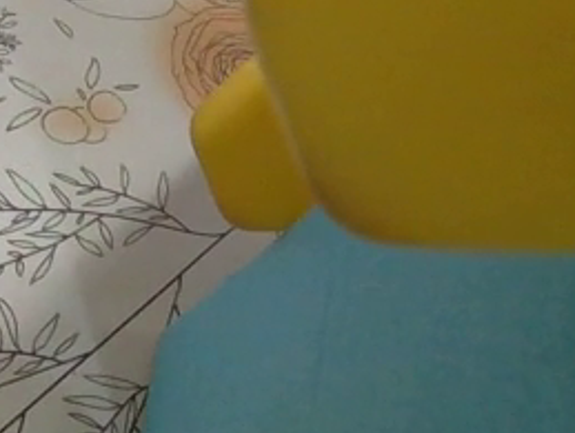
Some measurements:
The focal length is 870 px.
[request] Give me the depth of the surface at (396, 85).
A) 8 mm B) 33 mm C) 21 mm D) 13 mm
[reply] B)
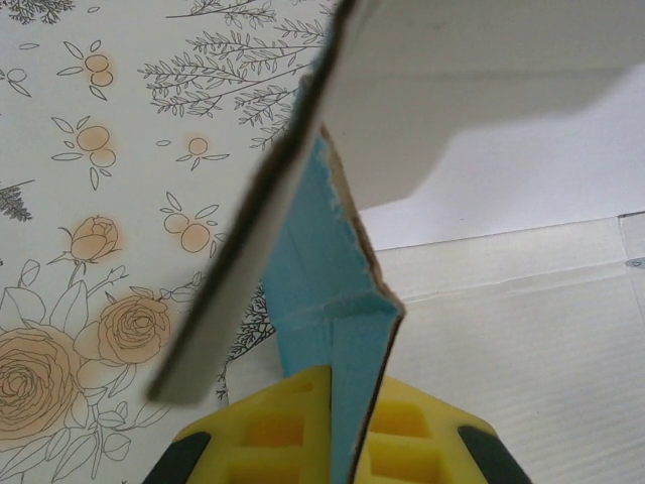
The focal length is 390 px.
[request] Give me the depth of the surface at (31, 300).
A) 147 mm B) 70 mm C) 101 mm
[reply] A)
